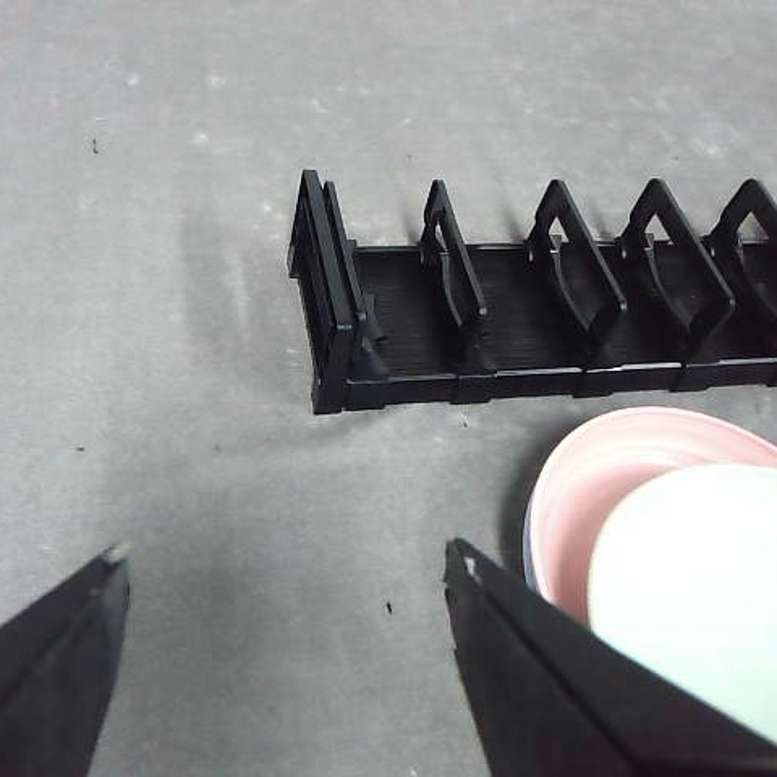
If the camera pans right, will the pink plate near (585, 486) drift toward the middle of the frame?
yes
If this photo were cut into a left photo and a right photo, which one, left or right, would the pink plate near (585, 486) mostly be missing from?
left
